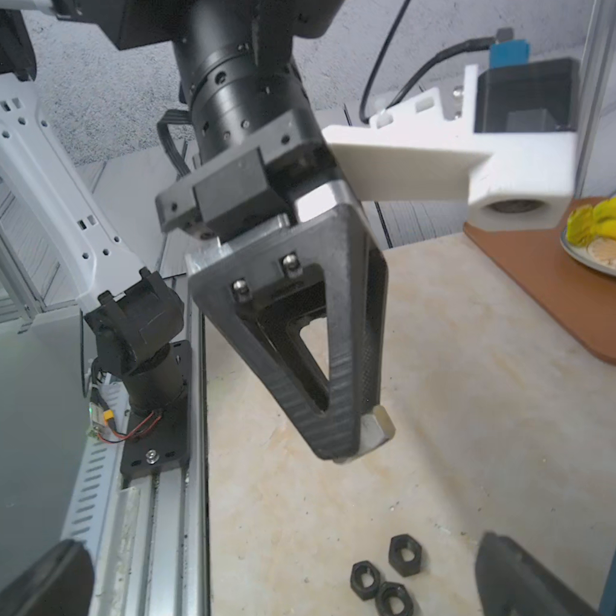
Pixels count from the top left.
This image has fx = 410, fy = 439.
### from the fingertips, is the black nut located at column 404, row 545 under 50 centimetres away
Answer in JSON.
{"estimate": true}

